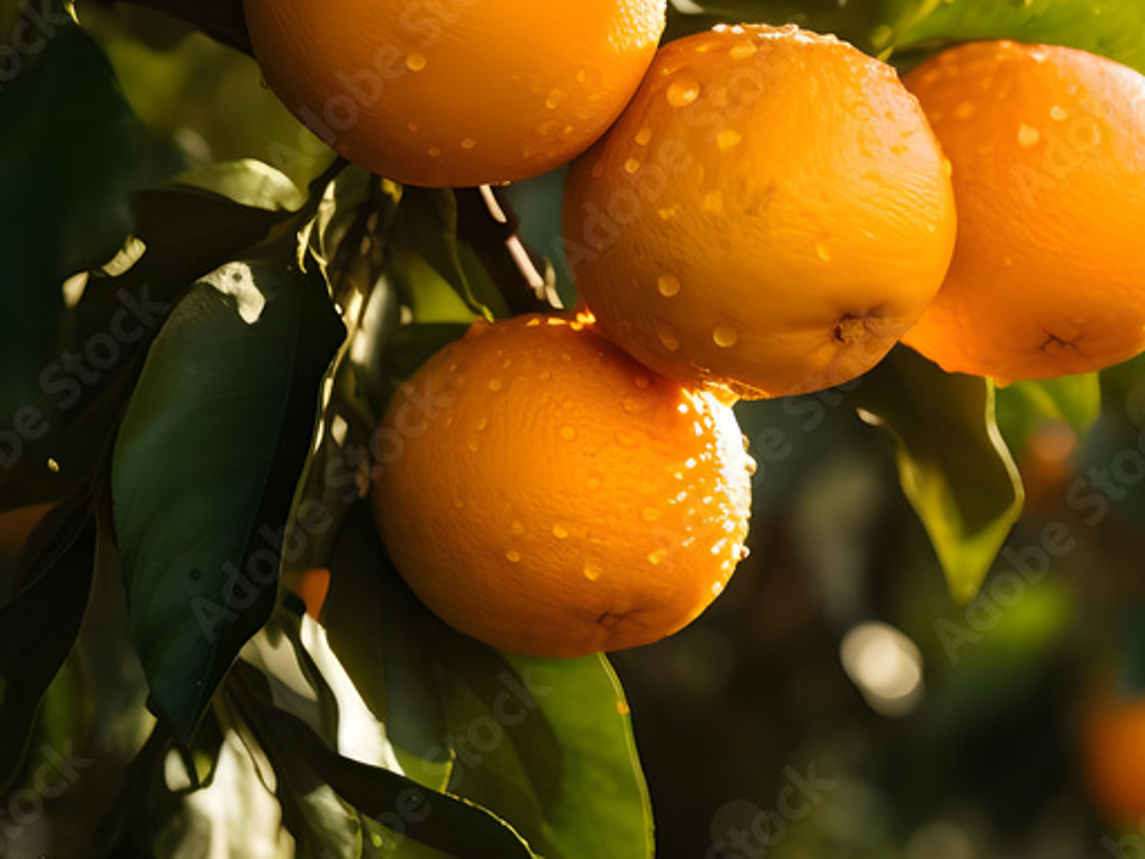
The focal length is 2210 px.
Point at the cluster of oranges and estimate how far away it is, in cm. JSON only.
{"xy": [678, 204], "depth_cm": 38.2}
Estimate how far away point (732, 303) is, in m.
0.381
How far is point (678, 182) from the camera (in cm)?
38.4
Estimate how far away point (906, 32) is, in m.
0.472
